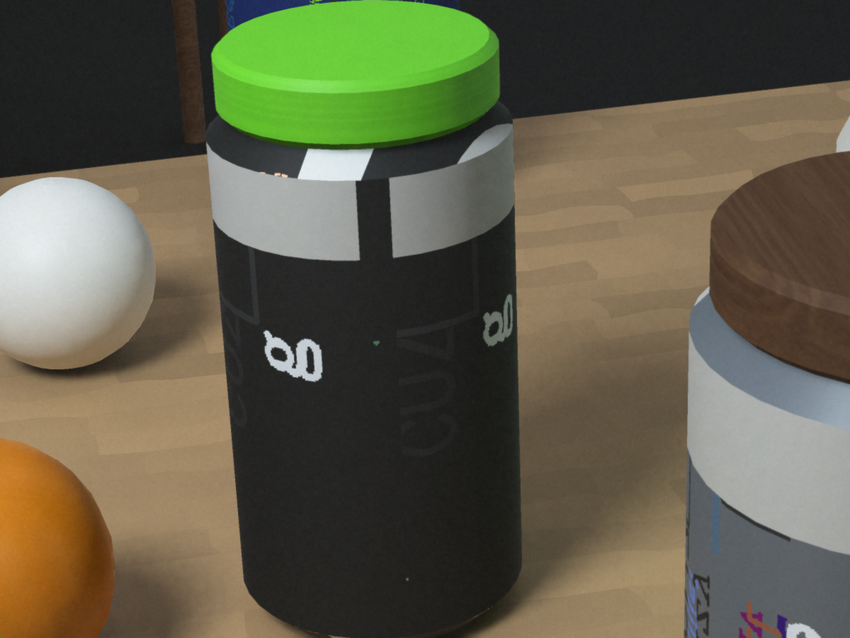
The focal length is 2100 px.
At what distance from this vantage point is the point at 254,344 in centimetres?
46.0

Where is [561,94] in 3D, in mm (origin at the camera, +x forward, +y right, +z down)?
(2789, 181, -297)

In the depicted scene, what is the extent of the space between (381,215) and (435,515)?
0.242ft

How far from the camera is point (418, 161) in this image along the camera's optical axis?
43.6cm

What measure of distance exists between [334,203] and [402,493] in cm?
7.0

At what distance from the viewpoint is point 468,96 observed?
44.0 cm

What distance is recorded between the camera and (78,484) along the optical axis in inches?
18.29

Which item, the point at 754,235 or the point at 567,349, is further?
the point at 567,349

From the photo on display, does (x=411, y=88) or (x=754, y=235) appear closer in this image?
(x=754, y=235)

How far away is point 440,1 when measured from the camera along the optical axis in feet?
2.260

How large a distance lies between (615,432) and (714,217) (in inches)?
8.64

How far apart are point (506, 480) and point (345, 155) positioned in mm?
92

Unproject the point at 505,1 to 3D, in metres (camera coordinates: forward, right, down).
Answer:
(3.197, 0.122, -0.482)

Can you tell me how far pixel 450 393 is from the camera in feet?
1.506

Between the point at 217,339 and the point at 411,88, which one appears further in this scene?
the point at 217,339

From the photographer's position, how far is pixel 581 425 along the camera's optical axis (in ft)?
1.914

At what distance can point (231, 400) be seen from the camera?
480 mm

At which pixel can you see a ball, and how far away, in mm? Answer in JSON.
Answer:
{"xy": [71, 273], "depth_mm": 595}
